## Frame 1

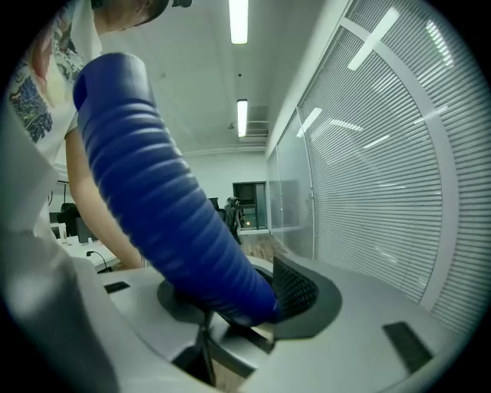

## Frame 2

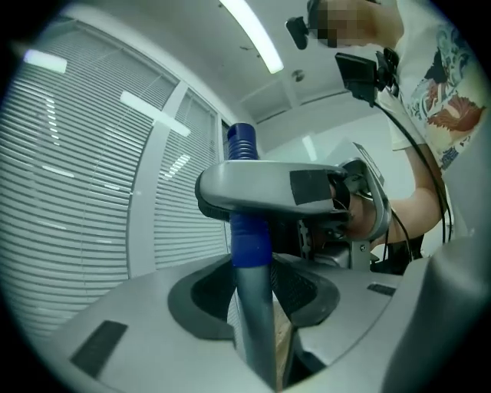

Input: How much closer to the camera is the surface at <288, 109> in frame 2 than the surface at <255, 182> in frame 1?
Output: 1.98 metres
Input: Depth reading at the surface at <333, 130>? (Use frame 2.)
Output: about 1.54 metres
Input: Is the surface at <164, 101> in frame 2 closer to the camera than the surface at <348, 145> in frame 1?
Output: yes
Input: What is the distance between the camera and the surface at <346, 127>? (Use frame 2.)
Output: about 1.42 metres
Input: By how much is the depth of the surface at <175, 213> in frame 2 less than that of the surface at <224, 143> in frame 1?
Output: 3.40 metres
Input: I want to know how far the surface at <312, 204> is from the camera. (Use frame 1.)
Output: about 1.32 metres
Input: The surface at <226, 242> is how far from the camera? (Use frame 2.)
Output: about 0.67 metres
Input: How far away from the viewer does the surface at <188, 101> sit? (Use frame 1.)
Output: about 2.24 metres
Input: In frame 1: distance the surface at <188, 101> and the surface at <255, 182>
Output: about 3.22 metres
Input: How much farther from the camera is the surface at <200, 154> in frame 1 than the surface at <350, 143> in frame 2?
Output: 2.59 metres
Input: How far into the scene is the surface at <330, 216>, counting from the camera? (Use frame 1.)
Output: about 1.02 metres
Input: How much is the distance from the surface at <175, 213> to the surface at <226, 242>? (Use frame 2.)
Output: about 0.35 metres
